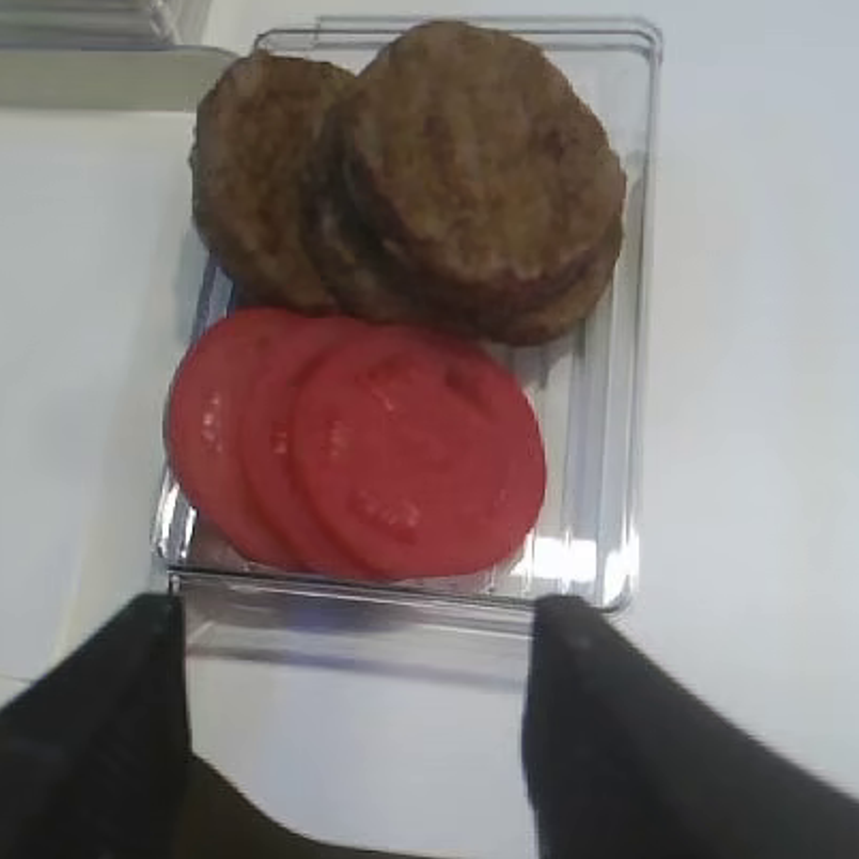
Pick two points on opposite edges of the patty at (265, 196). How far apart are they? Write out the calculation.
Actual span ≈ 8.0 cm
Endpoints: (257, 299), (277, 57)
Span in pixels = √((277 − 257)² + (299 − 57)²) = 243 px
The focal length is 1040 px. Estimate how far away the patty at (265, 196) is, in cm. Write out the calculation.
Depth = focal length × actual span / span in pixels = 1040 × 8.0 / 243 = 34.2 cm
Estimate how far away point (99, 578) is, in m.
0.342
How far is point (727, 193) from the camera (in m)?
0.366
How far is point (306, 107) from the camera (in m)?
0.339
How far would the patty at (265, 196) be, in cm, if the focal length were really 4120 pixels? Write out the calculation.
Depth = focal length × actual span / span in pixels = 4120 × 8.0 / 243 = 135.6 cm
